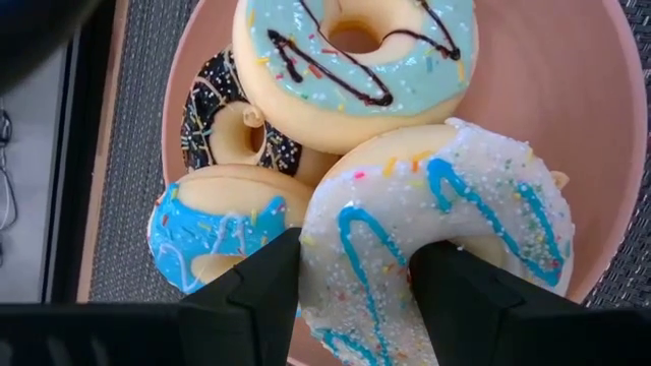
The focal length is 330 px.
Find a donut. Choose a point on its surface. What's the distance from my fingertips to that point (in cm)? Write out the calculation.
Where the fingertips would meet: at (358, 244), depth ≈ 11.0 cm
Donut: at (441, 182), depth ≈ 7.5 cm
Ahead = object depth - fingertip depth = 7.5 - 11.0 = -3.5 cm
Right of the fingertips ≈ 1.6 cm
Down from the fingertips ≈ -2.0 cm
Distance = sqrt(ahead^2 + right^2 + down^2) = sqrt((-3.5)^2 + 1.6^2 + (-2.0)^2) = 4.3 cm
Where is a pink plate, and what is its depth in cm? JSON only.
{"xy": [556, 90], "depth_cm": 10.5}
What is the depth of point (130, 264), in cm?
23.7
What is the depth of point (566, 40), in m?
0.099
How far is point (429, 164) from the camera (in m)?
0.075
